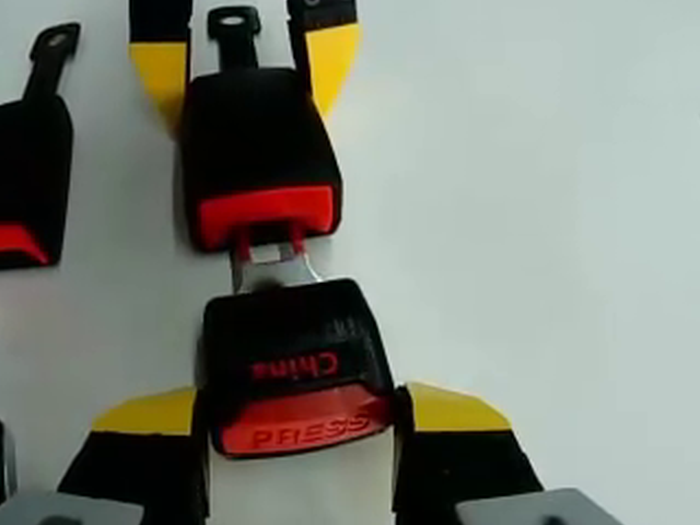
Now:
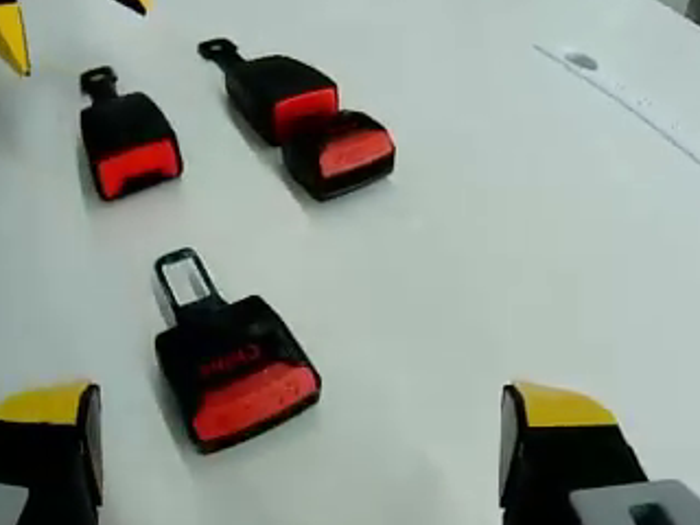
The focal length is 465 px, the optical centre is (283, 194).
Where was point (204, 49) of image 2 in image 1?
[213, 20]
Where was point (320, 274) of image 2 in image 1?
out of view
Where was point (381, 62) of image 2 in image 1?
[482, 100]
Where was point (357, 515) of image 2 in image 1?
out of view
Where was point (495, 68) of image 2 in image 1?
[648, 151]
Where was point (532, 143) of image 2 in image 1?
[656, 332]
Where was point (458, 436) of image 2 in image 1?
out of view
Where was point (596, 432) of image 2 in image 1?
on the gripper
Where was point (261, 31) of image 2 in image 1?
out of view
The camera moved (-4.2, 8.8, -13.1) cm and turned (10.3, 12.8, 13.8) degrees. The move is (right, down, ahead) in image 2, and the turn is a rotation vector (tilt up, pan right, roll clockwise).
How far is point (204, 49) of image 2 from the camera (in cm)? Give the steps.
In image 1: (213, 20)
Lens distortion: too large to triangulate
Depth ~ 37.2 cm
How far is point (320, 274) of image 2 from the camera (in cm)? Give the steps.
In image 1: out of view, so can't triangulate
Depth ~ 21.3 cm
